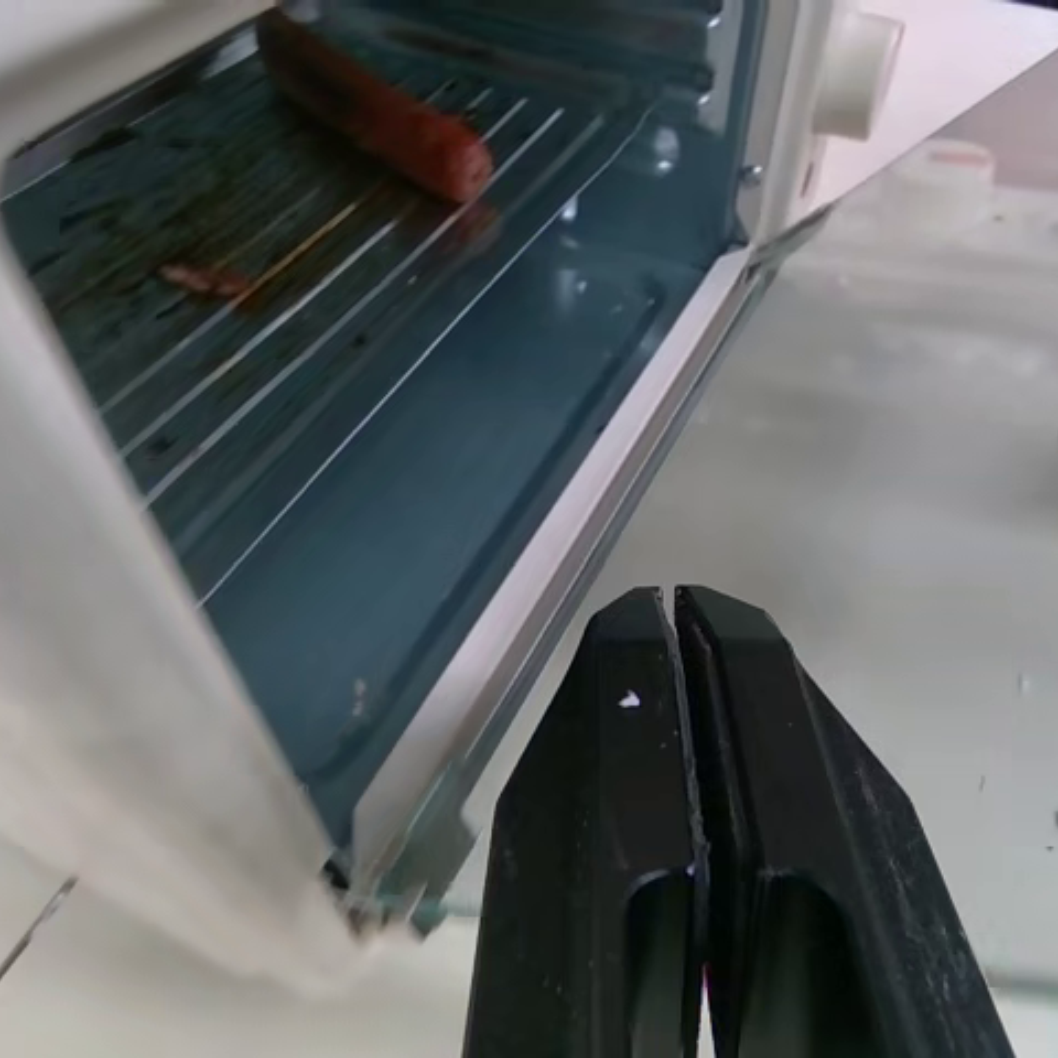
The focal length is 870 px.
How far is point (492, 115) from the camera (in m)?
0.266
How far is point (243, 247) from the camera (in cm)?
22.5
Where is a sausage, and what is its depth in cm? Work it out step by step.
Position in the image: (419, 142)
Edges: (350, 138), (384, 82)
Size in the image = √((384 - 350)² + (138 - 82)²) = 66 px
Actual size ≈ 1.8 cm
Distance from the camera = focal length · actual size / size in the image = 870 · 1.8 / 66 = 23.7 cm
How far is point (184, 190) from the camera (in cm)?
24.0
